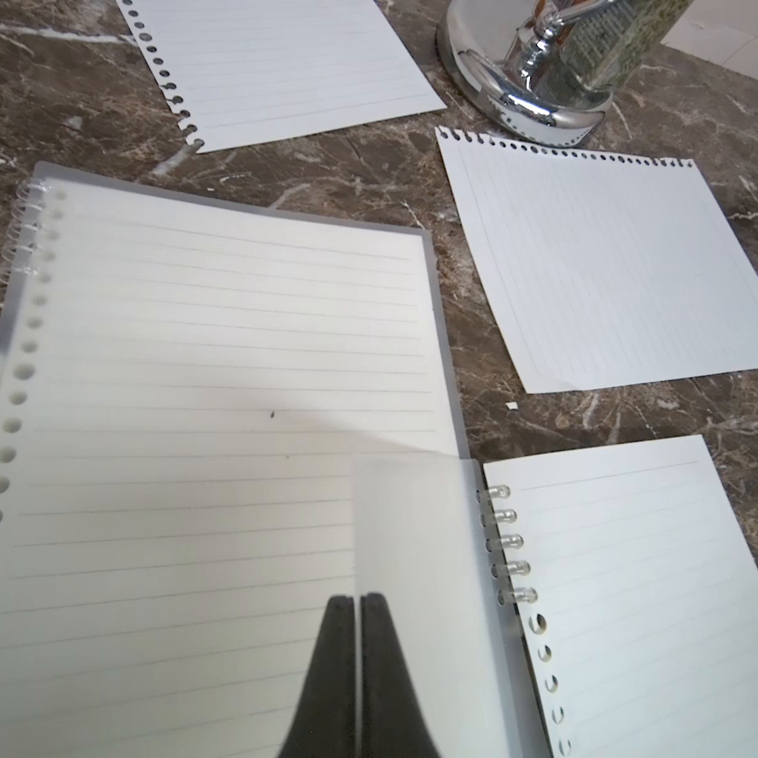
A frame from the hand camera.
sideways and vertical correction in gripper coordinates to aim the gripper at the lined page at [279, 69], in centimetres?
4.5 cm left / 12.8 cm up.
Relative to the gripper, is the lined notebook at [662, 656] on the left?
No.
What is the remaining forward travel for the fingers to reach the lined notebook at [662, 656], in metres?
0.052 m.
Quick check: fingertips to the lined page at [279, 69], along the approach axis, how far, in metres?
0.252 m.
